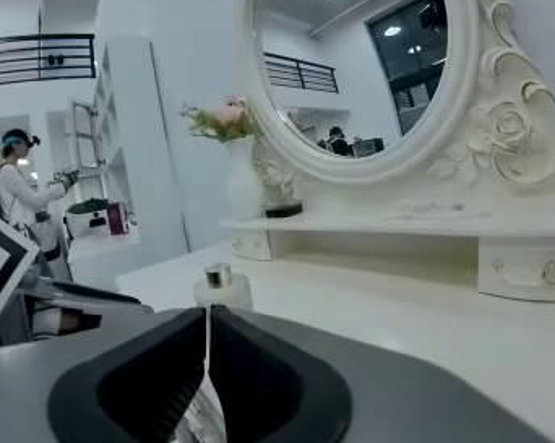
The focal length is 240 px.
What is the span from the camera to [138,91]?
1.012 m

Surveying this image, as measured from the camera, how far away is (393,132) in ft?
1.412

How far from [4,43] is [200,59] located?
390.6cm

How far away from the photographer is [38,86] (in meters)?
1.863

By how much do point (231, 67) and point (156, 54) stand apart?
0.715m

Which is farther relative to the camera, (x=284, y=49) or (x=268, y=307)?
(x=284, y=49)

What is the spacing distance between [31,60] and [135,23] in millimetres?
2618

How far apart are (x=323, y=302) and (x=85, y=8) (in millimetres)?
5122

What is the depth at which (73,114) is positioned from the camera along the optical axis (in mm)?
1483

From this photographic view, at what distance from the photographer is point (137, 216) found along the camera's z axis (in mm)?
1062

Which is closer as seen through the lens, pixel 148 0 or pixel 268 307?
pixel 268 307

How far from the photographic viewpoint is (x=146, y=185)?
1.084m

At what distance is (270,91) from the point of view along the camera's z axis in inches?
22.87

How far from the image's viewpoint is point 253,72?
0.574 m

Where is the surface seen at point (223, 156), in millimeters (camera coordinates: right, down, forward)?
(-191, -234, 850)

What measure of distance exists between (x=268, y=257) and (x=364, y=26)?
51.3cm

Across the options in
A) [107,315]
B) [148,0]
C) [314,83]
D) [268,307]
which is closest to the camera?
[107,315]

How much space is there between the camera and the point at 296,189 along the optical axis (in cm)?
59.5

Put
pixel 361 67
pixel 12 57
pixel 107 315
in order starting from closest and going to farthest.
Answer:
pixel 107 315 → pixel 361 67 → pixel 12 57

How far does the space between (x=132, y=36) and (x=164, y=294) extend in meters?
1.390

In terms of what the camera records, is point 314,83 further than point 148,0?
No

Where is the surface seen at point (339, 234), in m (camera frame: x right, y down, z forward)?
(0.130, 0.028, 0.530)

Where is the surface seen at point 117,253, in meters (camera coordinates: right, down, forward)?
(-0.742, 0.177, 1.004)
